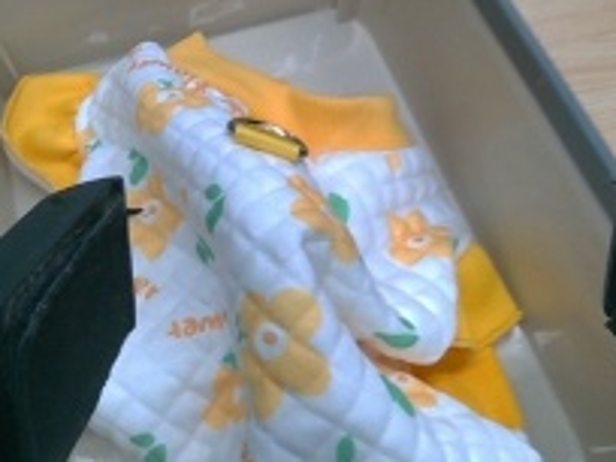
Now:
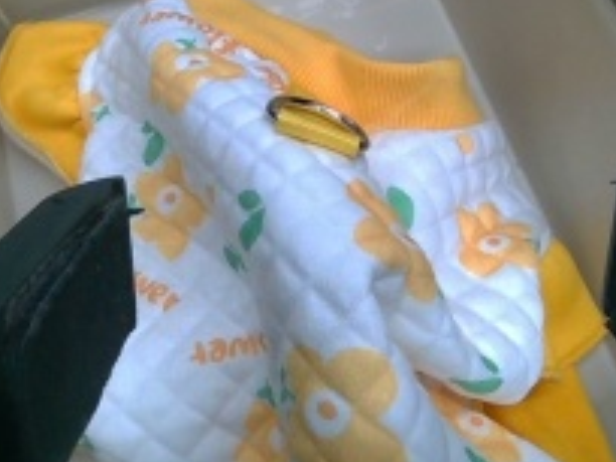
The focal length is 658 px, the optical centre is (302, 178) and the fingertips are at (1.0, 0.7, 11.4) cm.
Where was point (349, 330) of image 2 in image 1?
[285, 276]
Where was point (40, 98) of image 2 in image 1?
[43, 135]
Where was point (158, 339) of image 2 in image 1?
[141, 321]
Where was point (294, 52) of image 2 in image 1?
[254, 92]
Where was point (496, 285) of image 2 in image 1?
[418, 270]
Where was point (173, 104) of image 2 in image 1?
[154, 128]
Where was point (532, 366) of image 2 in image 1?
[446, 331]
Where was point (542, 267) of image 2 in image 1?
[458, 259]
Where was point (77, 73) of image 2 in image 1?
[74, 115]
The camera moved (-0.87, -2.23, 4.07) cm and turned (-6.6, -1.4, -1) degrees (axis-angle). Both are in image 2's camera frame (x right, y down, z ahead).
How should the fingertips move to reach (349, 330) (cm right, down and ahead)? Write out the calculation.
Match in image 1: (285, 276)
Lens distortion: small
Corrected for the turn = (285, 276) rotated by (6.6, 1.4, 1) degrees = (300, 199)
Shift in y = 199 − 330 = -131 px
Pixels from centre = 199 − 178 = 21 px
Depth = (focal length × move down − pixels from centre × move ahead) / shift = (658 × (-2.23) − 21 × 4.07) / (-131) = (-1467.34 − 85.47) / (-131) = -1552.81 / (-131) = 11.9 cm
Right of the camera = (x − centre x) × depth / focal length = (349 − 302) × 11.9 / 658 = 0.9 cm
Down from the camera = (y − centre y) × depth / focal length = (330 − 178) × 11.9 / 658 = 2.7 cm
From the fingertips = (right, down, depth) − fingertips = (0.9, 2.7, 11.9) − (1.0, 0.7, 11.4) = (-0.1, 2.0, 0.5) cm
Between the fingers? no
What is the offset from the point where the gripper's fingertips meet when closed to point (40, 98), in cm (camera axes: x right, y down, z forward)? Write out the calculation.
Match in image 1: (43, 135)
Lens distortion: small
Corrected for the turn = (43, 135) rotated by (6.6, 1.4, 1) degrees = (59, 54)
Shift in y = 54 − 98 = -44 px
Pixels from centre = 54 − 178 = -124 px
Depth = (focal length × move down − pixels from centre × move ahead) / shift = (658 × (-2.23) − (-124) × 4.07) / (-44) = (-1467.34 − (-504.68)) / (-44) = -962.66 / (-44) = 21.9 cm
Right of the camera = (x − centre x) × depth / focal length = (40 − 302) × 21.9 / 658 = -8.7 cm
Down from the camera = (y − centre y) × depth / focal length = (98 − 178) × 21.9 / 658 = -2.7 cm
From the fingertips = (right, down, depth) − fingertips = (-8.7, -2.7, 21.9) − (1.0, 0.7, 11.4) = (-9.7, -3.4, 10.5) cm
Between the fingers? no
